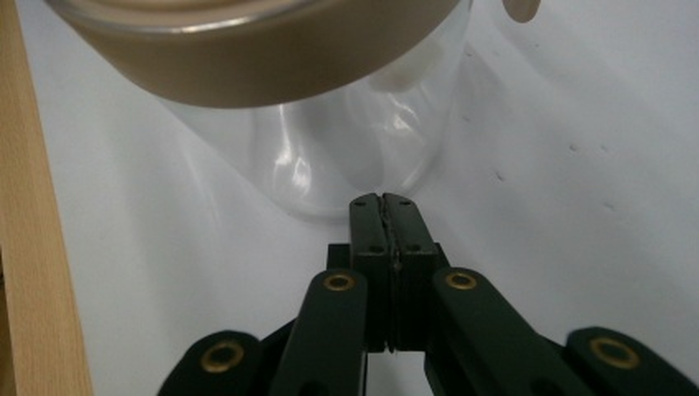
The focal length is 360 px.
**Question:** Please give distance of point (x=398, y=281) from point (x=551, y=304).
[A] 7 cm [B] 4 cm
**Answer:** A

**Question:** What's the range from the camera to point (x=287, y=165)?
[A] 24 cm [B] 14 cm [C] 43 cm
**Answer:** B

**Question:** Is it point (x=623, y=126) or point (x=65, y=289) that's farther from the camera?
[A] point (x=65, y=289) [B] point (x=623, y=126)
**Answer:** A

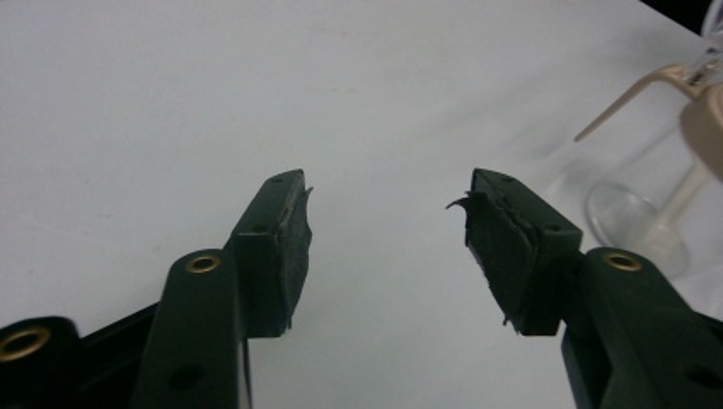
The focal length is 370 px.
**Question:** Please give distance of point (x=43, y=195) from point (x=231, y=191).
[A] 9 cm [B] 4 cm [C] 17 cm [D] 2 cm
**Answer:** A

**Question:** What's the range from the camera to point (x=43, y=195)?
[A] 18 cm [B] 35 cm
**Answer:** A

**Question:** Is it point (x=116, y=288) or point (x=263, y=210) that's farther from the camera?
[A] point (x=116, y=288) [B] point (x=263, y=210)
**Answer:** A

